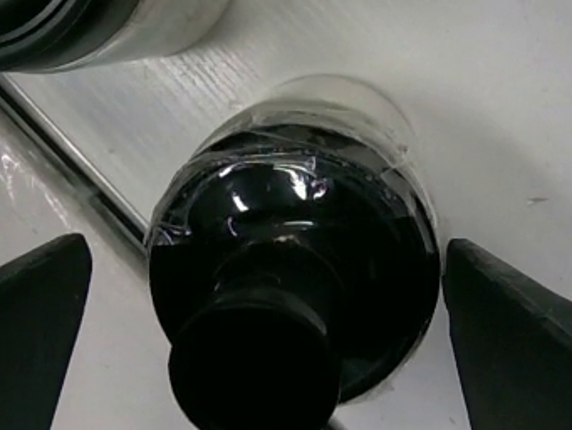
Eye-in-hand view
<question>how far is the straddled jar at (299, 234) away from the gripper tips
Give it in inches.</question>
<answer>About 1.4 in straight-line.</answer>
